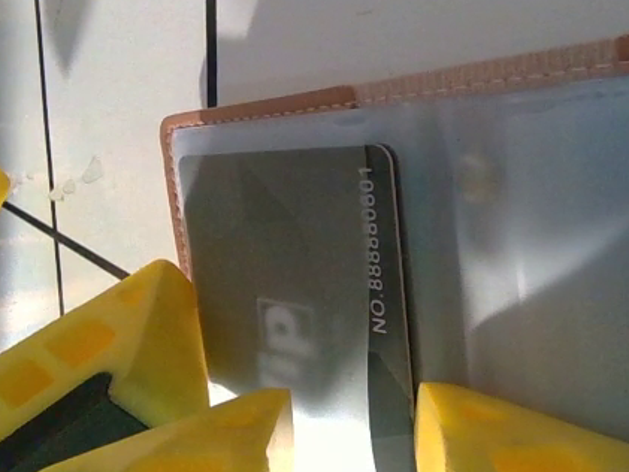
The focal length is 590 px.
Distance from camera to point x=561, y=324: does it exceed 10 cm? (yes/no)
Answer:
no
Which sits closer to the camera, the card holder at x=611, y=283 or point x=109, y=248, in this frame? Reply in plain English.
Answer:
Comparing the card holder at x=611, y=283 and point x=109, y=248, the smaller distance from the camera belongs to the card holder at x=611, y=283.
